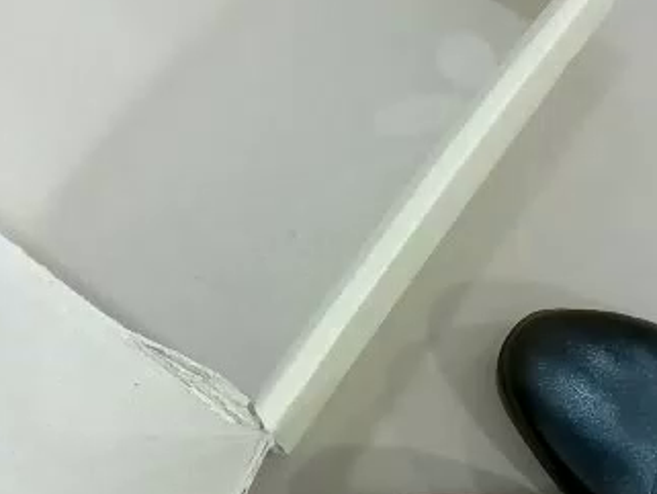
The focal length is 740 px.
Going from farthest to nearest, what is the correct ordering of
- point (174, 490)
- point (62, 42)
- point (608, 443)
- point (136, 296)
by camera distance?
point (62, 42), point (136, 296), point (174, 490), point (608, 443)

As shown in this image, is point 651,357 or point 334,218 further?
point 334,218

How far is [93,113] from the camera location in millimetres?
294

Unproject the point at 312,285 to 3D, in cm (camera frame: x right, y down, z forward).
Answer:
(-0.6, 1.4, 27.5)

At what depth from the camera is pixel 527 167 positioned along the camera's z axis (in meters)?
0.291

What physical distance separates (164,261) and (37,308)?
53 millimetres

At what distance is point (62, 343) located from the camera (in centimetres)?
26.6

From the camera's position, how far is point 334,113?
0.971 ft

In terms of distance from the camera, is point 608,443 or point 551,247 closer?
point 608,443

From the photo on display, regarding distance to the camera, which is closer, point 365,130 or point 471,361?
point 471,361

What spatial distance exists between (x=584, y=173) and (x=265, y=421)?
0.200m

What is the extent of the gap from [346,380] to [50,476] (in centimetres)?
11.6

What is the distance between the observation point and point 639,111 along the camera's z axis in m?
0.302

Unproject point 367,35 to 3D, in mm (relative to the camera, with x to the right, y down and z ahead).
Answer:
(15, -90, 308)

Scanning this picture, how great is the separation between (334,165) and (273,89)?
42 millimetres

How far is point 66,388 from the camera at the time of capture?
0.856ft

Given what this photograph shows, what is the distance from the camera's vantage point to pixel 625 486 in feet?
0.705

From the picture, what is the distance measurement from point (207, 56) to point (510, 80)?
0.554ft

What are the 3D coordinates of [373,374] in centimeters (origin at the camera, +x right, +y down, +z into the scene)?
(1.6, 4.5, 26.4)

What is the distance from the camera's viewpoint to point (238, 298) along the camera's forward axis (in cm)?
27.2

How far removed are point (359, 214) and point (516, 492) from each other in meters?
0.119

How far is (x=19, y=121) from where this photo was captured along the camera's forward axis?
0.293 metres

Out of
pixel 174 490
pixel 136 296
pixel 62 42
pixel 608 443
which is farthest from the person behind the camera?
pixel 62 42
